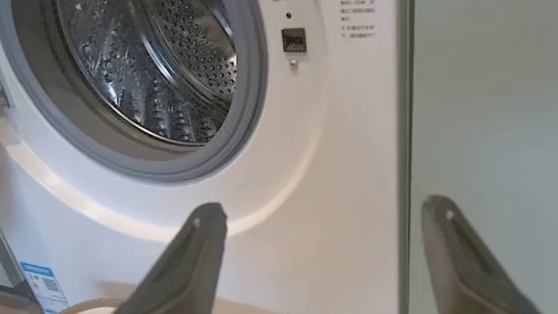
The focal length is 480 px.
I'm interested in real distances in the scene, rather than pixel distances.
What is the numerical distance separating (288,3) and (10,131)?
1.388ft

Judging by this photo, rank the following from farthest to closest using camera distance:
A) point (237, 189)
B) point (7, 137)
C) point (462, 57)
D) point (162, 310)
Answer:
point (7, 137), point (237, 189), point (462, 57), point (162, 310)

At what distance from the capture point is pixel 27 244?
28.70 inches

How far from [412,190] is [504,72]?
0.137 m

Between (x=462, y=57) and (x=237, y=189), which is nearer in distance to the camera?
(x=462, y=57)

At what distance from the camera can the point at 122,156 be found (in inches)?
23.42

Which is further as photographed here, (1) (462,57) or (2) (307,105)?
(2) (307,105)

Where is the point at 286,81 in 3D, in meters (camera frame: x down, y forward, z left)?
(-0.072, 0.457, -0.007)

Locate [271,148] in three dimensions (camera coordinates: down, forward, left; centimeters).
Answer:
(-0.9, 50.2, 0.8)

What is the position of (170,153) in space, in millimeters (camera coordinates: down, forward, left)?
(-5, 593, 131)

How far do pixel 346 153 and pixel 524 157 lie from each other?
15.8 cm

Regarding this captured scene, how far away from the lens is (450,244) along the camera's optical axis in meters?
0.085

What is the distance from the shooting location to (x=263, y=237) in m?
0.546

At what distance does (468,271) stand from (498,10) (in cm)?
32.6

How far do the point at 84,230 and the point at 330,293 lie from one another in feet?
1.115

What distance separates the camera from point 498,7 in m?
0.344

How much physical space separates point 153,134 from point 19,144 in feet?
0.565

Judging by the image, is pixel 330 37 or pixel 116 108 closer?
pixel 330 37

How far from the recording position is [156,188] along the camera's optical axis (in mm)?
597

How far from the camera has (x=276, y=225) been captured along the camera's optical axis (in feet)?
1.738

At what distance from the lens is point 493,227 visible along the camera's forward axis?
43.4cm

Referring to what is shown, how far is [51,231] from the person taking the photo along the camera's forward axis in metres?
0.690

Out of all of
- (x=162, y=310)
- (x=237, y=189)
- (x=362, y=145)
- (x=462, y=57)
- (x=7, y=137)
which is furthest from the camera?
(x=7, y=137)
